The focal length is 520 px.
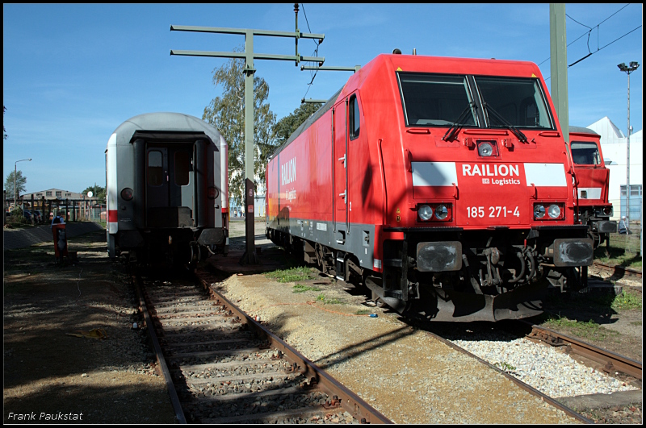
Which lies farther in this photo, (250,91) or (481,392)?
(250,91)

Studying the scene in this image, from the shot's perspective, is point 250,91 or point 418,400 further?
point 250,91

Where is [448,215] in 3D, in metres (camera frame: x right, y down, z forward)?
(1.54, 0.02, 6.32)

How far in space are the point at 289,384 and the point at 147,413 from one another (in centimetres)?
139

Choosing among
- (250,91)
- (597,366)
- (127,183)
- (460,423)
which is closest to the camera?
(460,423)

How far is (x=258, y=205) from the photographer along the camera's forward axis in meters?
63.2

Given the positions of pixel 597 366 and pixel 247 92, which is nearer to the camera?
pixel 597 366

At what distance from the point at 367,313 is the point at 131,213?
5788 mm

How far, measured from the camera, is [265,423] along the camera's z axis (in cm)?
432

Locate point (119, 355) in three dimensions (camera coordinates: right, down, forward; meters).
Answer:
(-2.57, 1.78, 6.50)

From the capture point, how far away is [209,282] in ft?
41.6

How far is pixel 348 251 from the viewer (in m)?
7.97

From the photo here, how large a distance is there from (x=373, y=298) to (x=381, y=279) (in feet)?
1.75

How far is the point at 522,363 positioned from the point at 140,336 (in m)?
5.19

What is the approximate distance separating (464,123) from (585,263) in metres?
2.30

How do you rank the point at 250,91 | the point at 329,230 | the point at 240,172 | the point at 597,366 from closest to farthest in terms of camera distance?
the point at 597,366, the point at 329,230, the point at 250,91, the point at 240,172

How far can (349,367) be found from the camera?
18.9 ft

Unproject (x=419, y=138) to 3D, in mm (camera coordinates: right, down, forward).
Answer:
(1205, -948, 6441)

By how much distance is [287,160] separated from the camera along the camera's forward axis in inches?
573

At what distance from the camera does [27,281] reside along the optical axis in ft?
38.8

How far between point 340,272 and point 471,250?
9.63 feet

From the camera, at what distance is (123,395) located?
4945mm

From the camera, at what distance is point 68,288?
1092 centimetres
